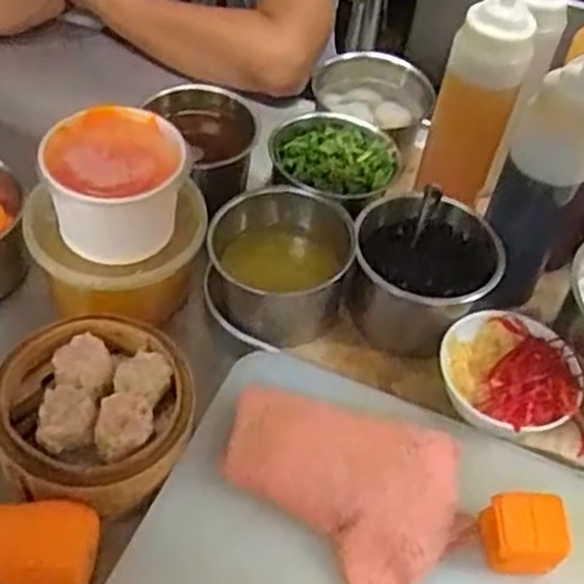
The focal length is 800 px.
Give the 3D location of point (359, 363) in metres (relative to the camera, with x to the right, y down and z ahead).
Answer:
(0.057, 0.060, 0.687)

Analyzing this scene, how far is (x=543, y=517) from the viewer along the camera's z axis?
0.54 metres

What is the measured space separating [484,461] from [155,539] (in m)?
0.25

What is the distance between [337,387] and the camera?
2.078ft

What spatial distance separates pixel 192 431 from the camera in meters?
0.58

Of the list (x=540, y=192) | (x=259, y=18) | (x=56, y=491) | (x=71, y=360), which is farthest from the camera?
(x=259, y=18)

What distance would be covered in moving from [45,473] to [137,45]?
586 mm

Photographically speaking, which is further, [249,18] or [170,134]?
[249,18]

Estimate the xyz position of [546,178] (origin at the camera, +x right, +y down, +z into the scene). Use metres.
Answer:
(0.206, -0.092, 0.650)

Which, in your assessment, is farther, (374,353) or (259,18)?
(259,18)

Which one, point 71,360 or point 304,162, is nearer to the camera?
point 71,360

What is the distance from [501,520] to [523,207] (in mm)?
266

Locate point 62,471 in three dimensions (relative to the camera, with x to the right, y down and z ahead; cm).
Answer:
(-15.5, 12.1, 53.9)

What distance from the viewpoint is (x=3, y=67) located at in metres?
0.93

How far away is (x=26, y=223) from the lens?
0.65 meters

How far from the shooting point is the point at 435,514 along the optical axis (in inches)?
21.95

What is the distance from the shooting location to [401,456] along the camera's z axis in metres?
0.58

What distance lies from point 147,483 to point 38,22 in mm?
638

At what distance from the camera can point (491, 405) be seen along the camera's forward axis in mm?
630

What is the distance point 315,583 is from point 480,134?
16.76 inches

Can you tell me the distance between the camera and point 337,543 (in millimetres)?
541

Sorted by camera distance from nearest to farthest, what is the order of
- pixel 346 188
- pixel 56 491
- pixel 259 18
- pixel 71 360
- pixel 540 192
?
pixel 56 491 < pixel 71 360 < pixel 540 192 < pixel 346 188 < pixel 259 18

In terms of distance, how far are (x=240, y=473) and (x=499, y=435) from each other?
21.1cm
